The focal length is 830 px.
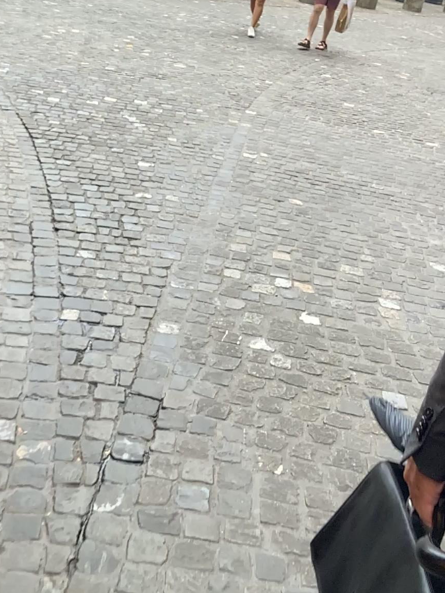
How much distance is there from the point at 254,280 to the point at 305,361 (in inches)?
27.5

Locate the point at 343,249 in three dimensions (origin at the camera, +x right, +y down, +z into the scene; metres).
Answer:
(0.60, -0.23, 4.15)

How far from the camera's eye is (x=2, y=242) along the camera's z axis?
11.4 ft

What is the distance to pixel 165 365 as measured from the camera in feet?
9.13

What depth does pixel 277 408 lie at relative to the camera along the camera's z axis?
8.72 ft

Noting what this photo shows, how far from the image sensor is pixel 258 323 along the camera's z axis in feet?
10.5

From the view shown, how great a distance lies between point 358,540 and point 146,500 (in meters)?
1.05

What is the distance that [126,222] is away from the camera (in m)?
3.99

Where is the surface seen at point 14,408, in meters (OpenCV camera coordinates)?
(-0.60, 0.32, 2.40)

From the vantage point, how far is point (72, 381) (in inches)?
102

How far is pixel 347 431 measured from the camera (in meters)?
2.60

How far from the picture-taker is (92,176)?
456cm

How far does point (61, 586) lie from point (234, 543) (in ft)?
1.43

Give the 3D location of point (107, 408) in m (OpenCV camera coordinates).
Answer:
(-0.34, 0.33, 2.50)

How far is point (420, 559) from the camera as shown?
1.04 m
